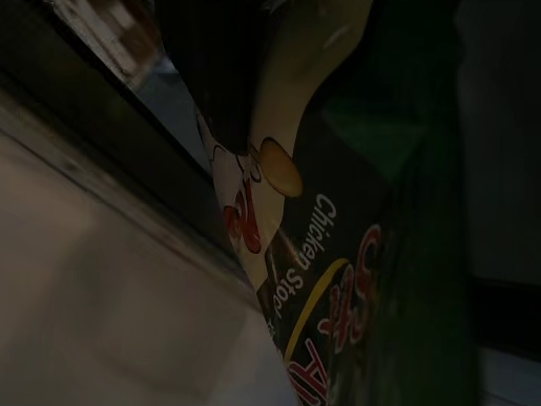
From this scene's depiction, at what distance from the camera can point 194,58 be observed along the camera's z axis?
0.224 ft

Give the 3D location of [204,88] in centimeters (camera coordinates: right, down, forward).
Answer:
(-1.2, -2.0, 7.3)

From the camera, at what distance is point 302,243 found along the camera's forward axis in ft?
0.268

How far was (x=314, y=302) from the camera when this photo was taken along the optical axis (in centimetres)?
9.3

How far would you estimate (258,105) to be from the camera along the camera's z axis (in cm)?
7.9

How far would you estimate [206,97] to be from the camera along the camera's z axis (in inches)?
2.93

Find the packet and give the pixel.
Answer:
[339,282]

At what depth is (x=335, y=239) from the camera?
71mm

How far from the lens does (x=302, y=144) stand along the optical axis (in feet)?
0.230

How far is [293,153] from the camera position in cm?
7.5
